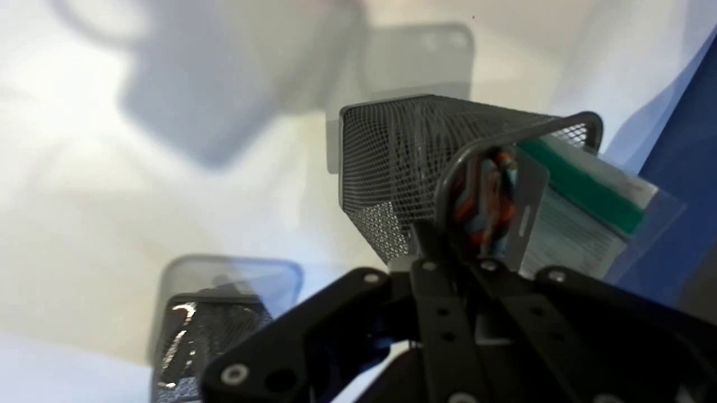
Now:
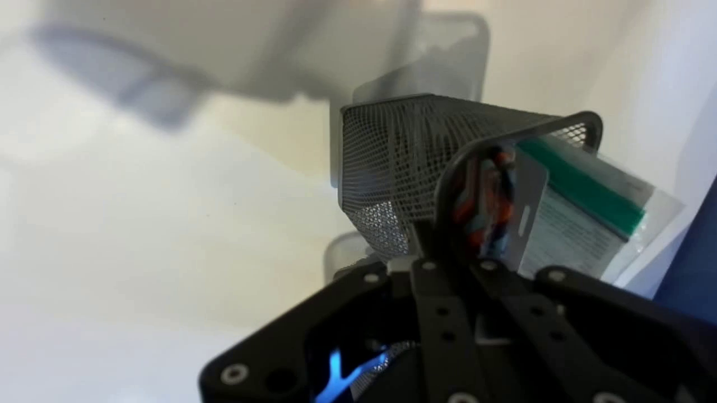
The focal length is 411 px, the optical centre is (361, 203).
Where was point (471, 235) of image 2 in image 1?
on the gripper
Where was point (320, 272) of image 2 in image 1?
[159, 291]
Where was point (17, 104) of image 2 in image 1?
out of view
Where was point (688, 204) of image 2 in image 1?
hidden
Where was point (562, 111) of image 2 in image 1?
hidden
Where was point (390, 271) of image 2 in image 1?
on the gripper
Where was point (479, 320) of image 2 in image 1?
on the gripper
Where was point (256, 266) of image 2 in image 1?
[82, 263]
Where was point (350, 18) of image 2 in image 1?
[252, 39]
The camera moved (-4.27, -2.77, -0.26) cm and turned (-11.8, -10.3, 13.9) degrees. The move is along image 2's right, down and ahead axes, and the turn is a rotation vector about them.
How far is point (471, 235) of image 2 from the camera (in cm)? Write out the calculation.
Same point in image 1: it moves with the camera, so can't triangulate
Depth ≈ 15.8 cm
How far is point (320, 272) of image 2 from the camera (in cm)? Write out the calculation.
Same point in image 1: (159, 291)
Lens distortion: small
Corrected for the turn = (159, 291) rotated by (11.8, 10.3, -13.9) degrees = (263, 236)
Disparity in x = 263 - 320 = -57 px
Pixels from centre = 263 - 361 = -98 px
Depth = (focal length · move right - pixels from centre · move ahead) / disparity = (411 · (-4.27) - (-98) · (-0.26)) / (-57) = (-1754.97 - 25.48) / (-57) = -1780.45 / (-57) = 31.2 cm
